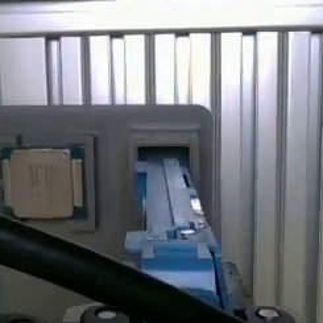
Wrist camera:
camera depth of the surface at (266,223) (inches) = 13.0
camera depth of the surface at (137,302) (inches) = 3.3
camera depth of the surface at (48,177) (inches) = 12.2
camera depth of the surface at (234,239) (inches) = 13.1
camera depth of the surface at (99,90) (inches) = 12.6
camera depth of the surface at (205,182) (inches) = 12.8
